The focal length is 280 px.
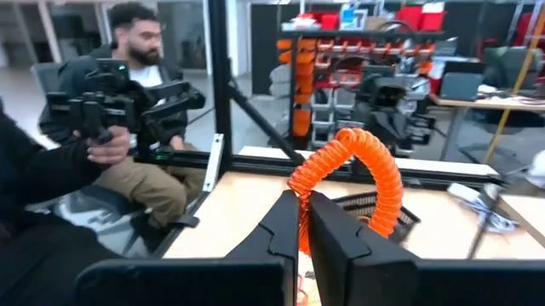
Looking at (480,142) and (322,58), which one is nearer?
(322,58)

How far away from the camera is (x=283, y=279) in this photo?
35mm

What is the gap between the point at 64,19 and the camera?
140.58 inches

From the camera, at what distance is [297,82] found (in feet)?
8.243

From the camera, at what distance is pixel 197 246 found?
48.6 centimetres

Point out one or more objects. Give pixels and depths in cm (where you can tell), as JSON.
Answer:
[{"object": "orange coiled ring", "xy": [349, 182]}, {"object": "coil", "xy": [322, 163], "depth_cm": 10.2}]

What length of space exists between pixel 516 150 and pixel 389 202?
326.5 cm

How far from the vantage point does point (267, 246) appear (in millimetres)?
63

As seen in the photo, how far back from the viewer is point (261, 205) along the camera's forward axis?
0.605 metres

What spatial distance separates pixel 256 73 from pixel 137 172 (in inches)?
121.87

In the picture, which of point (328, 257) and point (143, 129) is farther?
point (143, 129)

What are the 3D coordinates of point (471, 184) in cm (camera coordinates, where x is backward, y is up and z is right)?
(-65.7, -7.0, 47.6)

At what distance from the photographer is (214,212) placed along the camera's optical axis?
58.1 cm

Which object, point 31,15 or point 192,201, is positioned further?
point 31,15

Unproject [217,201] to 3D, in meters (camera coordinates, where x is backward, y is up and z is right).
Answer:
(-0.618, -0.104, -0.126)

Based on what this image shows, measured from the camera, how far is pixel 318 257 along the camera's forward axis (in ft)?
0.267

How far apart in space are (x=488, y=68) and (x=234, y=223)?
2.762 m

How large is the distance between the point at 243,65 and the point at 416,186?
12.545ft
